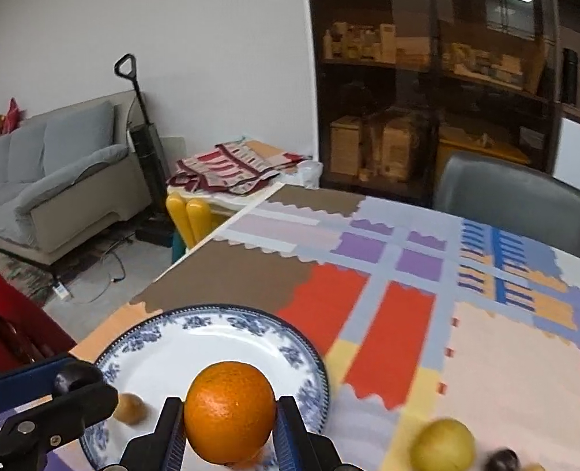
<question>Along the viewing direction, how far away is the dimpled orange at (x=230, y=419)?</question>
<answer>The camera is 8.9 cm from the dimpled orange at (x=230, y=419).</answer>
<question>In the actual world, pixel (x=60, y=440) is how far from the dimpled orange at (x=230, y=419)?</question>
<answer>~7.3 cm</answer>
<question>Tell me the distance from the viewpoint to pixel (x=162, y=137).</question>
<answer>197.6 cm from the camera.</answer>
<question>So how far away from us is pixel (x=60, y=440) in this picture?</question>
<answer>The camera is 9.6 cm from pixel (x=60, y=440).</answer>
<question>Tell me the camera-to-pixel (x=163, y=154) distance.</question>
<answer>It's roughly 188.0 cm from the lens.</answer>
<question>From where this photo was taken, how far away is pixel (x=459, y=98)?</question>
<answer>Looks like 109.6 cm.</answer>
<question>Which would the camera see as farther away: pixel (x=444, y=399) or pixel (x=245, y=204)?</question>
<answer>Pixel (x=245, y=204).</answer>
